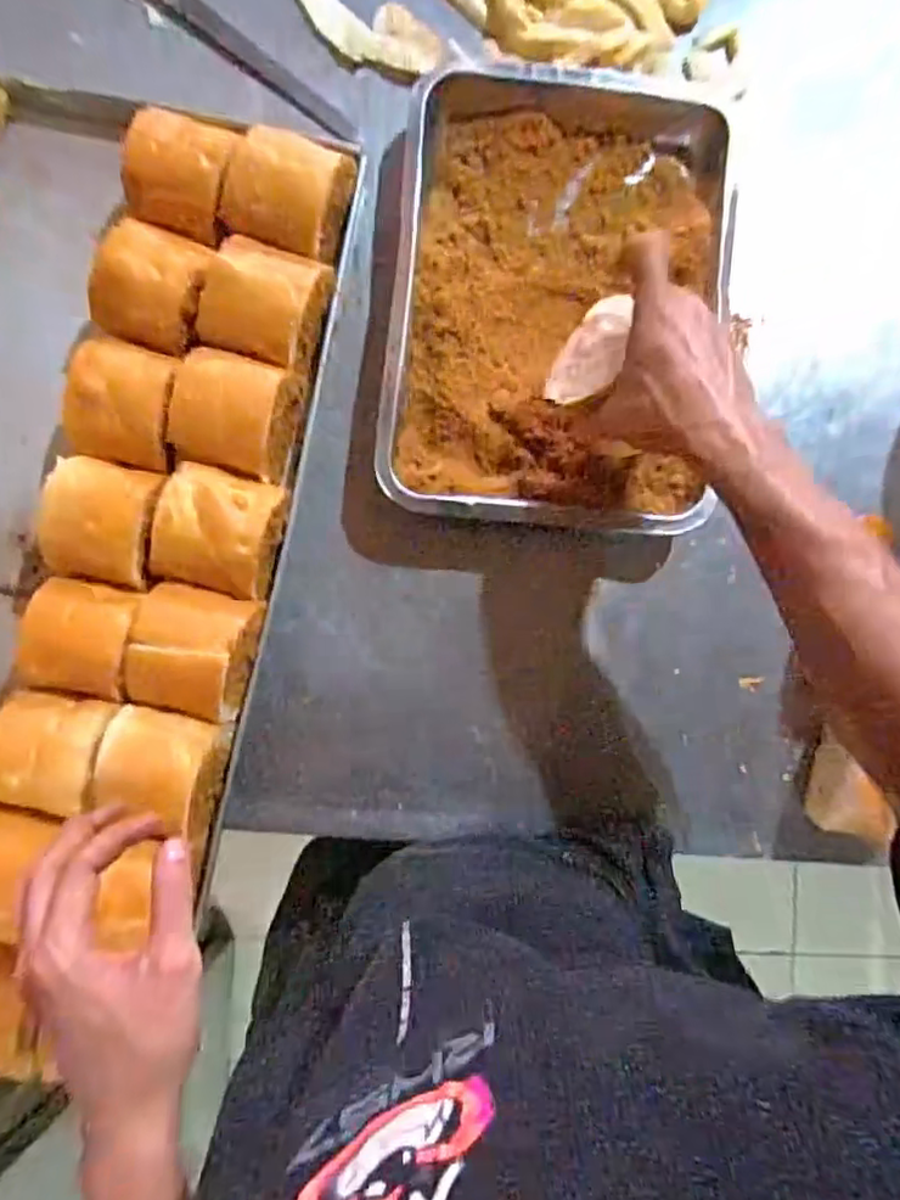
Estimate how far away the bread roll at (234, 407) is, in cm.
51.6
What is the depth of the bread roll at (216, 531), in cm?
52.1
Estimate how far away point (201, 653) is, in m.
0.474
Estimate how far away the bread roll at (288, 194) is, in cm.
52.9
